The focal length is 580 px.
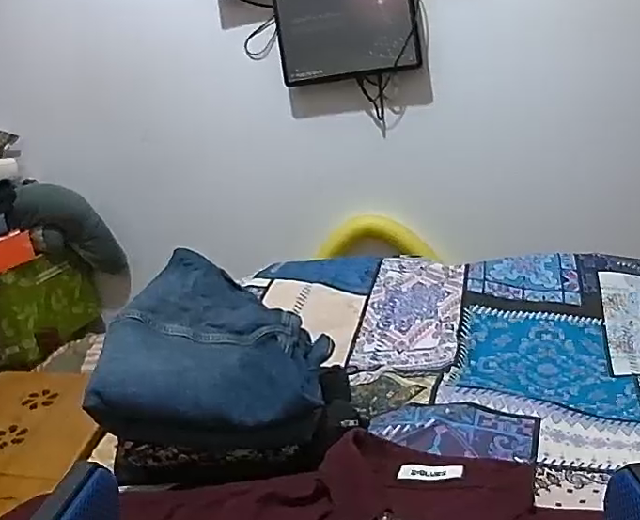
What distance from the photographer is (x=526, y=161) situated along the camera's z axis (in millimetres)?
1623

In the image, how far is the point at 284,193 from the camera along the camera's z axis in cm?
183.1

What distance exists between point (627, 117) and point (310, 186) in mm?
991

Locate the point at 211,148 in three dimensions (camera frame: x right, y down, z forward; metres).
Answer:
(-0.350, -0.364, 1.839)

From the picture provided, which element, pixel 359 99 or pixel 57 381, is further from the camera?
pixel 359 99

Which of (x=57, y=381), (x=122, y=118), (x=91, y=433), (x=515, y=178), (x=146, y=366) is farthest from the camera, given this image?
(x=122, y=118)

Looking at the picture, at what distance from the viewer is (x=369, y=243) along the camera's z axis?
180.6 cm

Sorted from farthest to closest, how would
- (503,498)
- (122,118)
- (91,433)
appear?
(122,118)
(91,433)
(503,498)

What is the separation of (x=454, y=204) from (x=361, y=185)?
28.8 centimetres

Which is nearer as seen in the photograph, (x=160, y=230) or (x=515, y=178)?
(x=515, y=178)

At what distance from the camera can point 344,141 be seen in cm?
173.8

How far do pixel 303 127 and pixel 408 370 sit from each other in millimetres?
1104

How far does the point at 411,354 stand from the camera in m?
0.85

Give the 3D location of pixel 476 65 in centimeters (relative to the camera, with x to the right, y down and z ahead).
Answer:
(44.0, -56.8, 157.3)

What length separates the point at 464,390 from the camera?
664 mm

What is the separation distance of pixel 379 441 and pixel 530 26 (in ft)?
4.52

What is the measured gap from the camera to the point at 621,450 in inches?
21.42

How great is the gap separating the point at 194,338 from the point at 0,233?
128.5cm

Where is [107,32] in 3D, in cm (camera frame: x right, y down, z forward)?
(-73.0, -78.6, 179.6)

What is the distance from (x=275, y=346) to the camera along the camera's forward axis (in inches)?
25.14

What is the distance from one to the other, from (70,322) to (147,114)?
750mm

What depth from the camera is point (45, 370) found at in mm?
1301

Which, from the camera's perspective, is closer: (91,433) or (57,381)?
(91,433)
